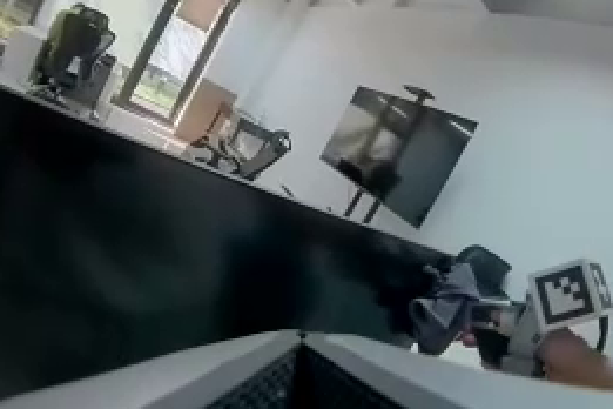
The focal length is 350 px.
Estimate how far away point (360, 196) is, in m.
2.60
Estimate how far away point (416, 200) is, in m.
2.03
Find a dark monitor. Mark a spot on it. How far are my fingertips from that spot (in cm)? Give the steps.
Where the fingertips would meet: pixel (316, 325), depth ≈ 11.0 cm
Dark monitor: pixel (398, 151), depth ≈ 227.9 cm
Ahead = object depth − fingertip depth = 227.9 − 11.0 = 216.9 cm
Right of the fingertips ≈ 68.7 cm
Down from the fingertips ≈ -12.4 cm
Distance = √(ahead² + right² + down²) = √(216.9² + 68.7² + (-12.4)²) = 227.9 cm
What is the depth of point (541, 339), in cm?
31.1
